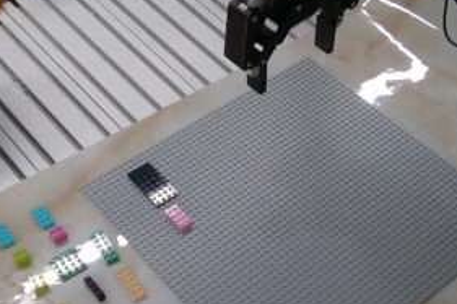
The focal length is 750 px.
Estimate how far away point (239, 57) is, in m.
0.668
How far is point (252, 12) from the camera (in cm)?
63.5
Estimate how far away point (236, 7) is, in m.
0.641
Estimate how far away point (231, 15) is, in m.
0.650
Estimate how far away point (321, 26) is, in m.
0.748
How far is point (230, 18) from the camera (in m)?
0.654
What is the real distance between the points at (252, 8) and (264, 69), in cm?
7.6
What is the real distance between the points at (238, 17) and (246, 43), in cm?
2.4
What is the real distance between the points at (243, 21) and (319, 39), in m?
0.140
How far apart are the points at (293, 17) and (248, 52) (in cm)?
5.2
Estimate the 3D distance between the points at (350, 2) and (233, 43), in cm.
13.1
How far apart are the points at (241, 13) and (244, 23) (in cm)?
0.8
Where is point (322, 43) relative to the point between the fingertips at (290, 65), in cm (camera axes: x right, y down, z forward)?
3.3, -2.6, 1.3
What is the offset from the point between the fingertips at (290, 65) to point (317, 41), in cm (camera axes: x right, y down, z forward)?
2.9, -2.8, 1.8
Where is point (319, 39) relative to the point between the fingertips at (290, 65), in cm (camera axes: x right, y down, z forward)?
3.0, -2.9, 1.5
